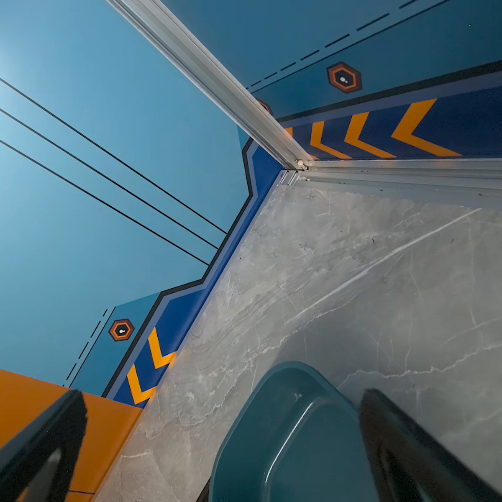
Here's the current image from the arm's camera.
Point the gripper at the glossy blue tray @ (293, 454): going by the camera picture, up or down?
down
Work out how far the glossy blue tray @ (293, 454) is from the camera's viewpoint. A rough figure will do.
roughly 11 inches
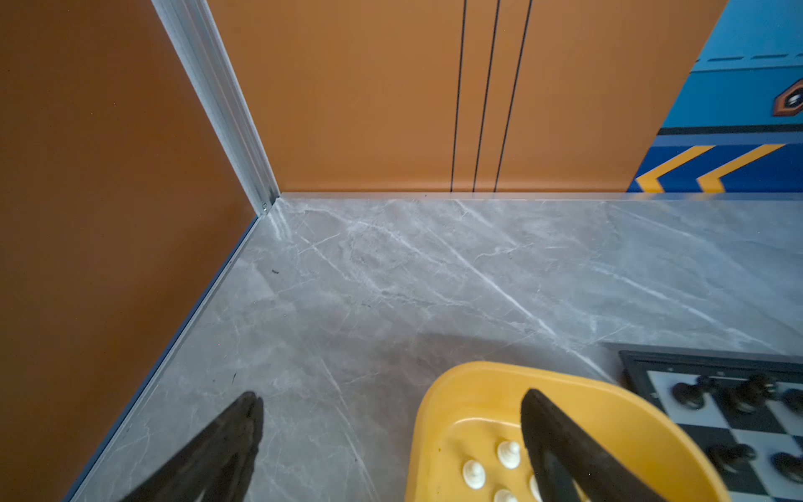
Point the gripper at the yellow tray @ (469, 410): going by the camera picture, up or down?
down
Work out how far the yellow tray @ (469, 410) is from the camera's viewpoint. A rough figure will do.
roughly 9 inches
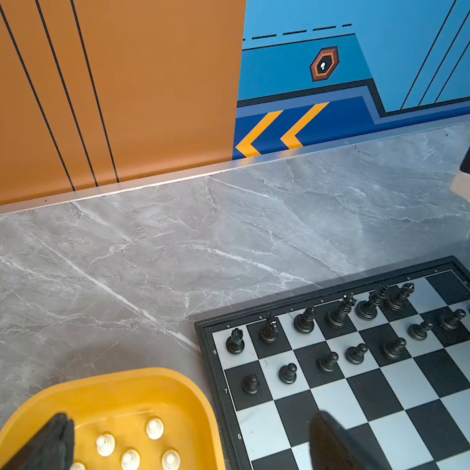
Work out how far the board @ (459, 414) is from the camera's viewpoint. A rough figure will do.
roughly 10 inches
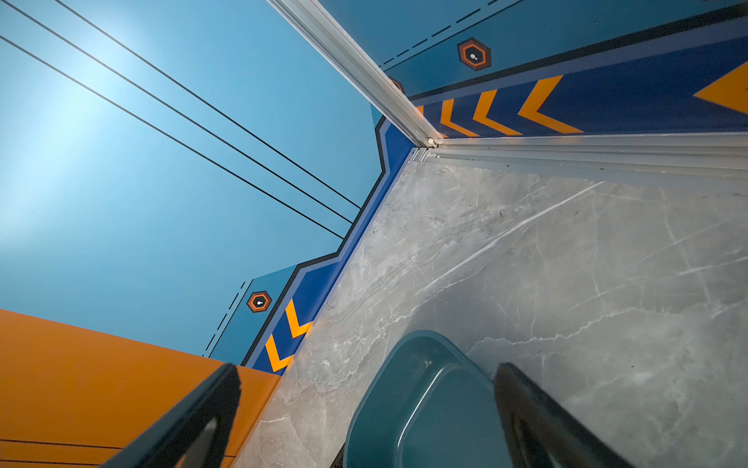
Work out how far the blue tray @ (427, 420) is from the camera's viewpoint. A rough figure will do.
roughly 11 inches
